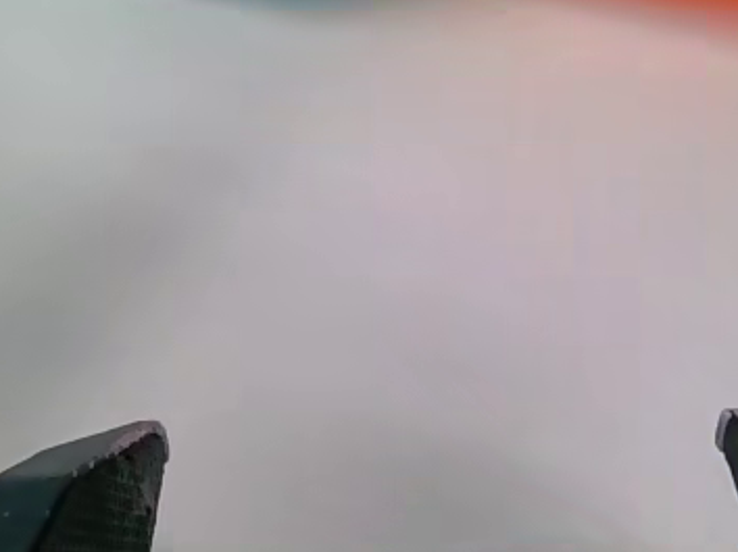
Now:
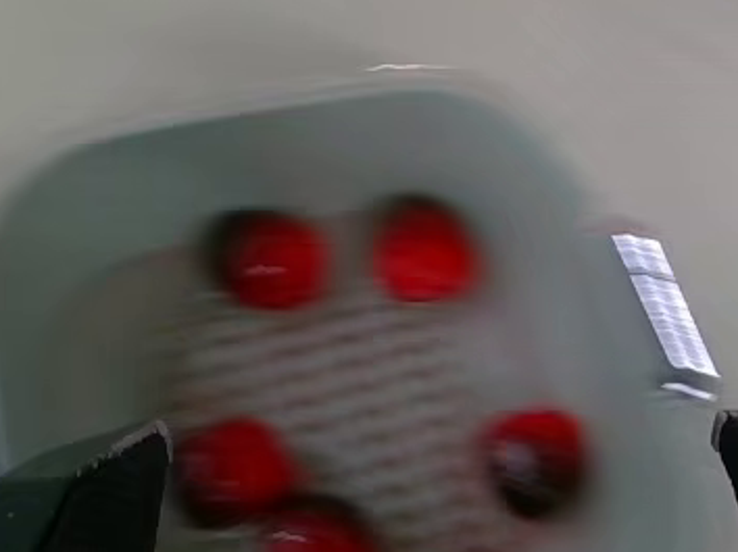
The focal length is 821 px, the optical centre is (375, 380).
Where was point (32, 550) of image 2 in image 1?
on the gripper
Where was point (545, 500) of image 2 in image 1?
out of view
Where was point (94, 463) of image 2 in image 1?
on the gripper
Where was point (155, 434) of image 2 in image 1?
on the gripper
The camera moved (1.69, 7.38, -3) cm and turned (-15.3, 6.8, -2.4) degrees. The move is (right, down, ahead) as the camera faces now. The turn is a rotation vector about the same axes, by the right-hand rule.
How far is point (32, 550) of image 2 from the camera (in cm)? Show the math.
In image 1: it moves with the camera, so can't triangulate
Estimated depth ≈ 6.4 cm
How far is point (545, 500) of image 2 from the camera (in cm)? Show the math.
In image 1: out of view, so can't triangulate
Estimated depth ≈ 20.8 cm
